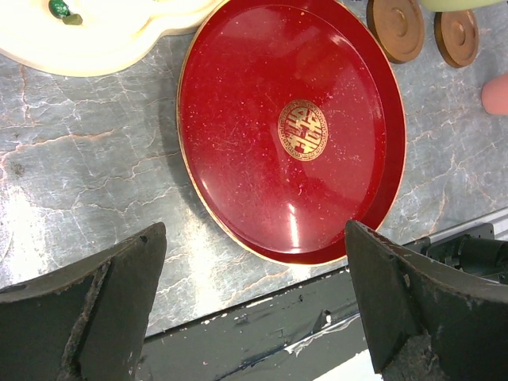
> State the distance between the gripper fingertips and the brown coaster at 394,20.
42.6 centimeters.
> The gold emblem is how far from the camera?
35.6 centimeters.
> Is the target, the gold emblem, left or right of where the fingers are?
Right.
